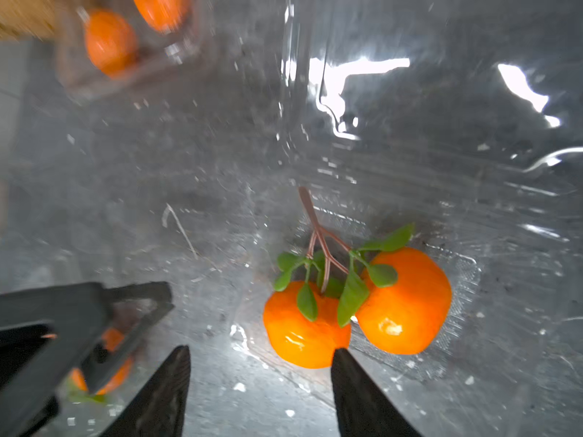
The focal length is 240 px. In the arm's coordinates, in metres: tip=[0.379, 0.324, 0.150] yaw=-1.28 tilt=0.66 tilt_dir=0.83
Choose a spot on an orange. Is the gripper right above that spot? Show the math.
Orange: at (304, 340)
Where the gripper would land: (305, 310)
Error right in the picture ≈ -0.001 m
Error up in the picture ≈ -0.017 m
Picture right, in the arm's axes = (cos(yaw), sin(yaw)) = (cos(-1.28), sin(-1.28)) = (0.287, -0.958)
Picture up, in the arm's axes = (-sin(yaw), cos(yaw)) = (0.958, 0.287)
Move = error right × picture right + error up × picture up = -0.001 × (0.287, -0.958) + (-0.017) × (0.958, 0.287) = (-0.017, -0.004) m
Goal = tip + move = (0.379, 0.324) + (-0.017, -0.004) = (0.362, 0.320) m
Distance to move = √((-0.017)² + (-0.004)²) = 0.017 m
Lined up (within 0.02 m)? 0.017 < 0.02, so yes
